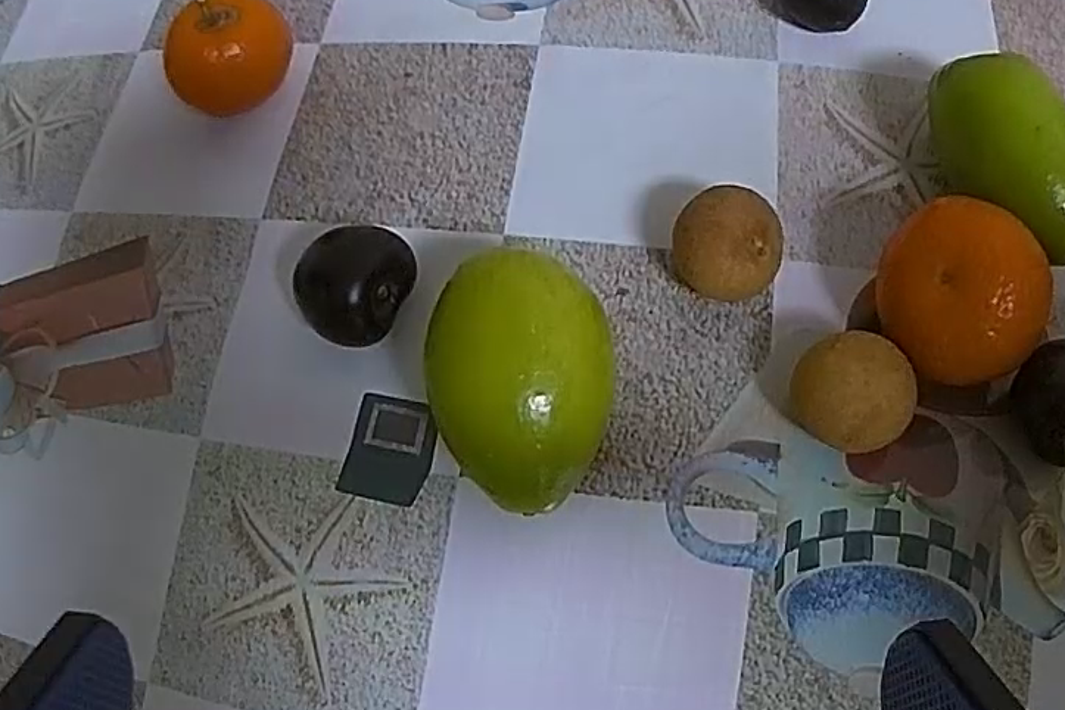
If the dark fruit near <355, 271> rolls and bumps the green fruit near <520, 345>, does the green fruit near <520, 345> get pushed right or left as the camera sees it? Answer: Right.
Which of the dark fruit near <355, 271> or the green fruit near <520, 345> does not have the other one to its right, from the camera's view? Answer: The green fruit.
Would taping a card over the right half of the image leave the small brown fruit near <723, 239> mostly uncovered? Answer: No.
